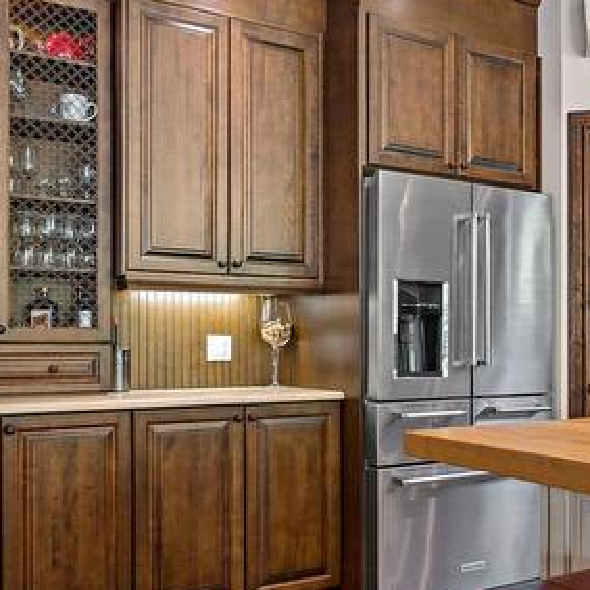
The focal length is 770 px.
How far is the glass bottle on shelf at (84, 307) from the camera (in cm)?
298.8
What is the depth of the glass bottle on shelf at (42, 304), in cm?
291.5
